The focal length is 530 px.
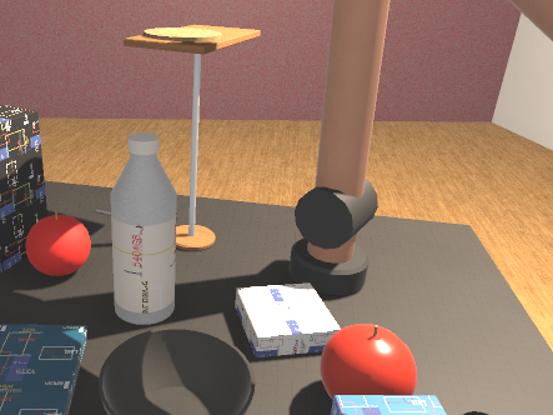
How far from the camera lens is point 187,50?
52.1 cm

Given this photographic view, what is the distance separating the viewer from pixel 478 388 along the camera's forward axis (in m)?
0.521

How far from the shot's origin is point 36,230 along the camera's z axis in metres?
0.569

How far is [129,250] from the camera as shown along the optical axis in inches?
19.77

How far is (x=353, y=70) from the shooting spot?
543 millimetres

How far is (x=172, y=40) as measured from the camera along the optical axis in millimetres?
537

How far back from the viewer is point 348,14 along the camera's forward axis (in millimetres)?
524

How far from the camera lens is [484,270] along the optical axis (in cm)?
72.7

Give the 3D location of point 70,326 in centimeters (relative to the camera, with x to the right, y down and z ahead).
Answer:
(-20.4, 11.8, 49.7)

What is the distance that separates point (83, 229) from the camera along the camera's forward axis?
594 mm
